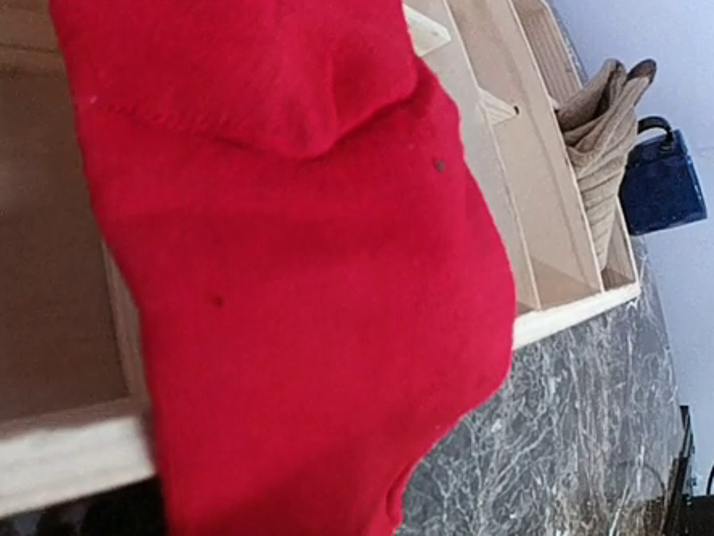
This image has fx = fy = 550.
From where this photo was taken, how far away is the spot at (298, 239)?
58 mm
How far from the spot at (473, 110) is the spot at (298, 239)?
95 mm
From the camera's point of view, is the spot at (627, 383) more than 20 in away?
No
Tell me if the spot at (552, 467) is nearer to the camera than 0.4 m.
Yes
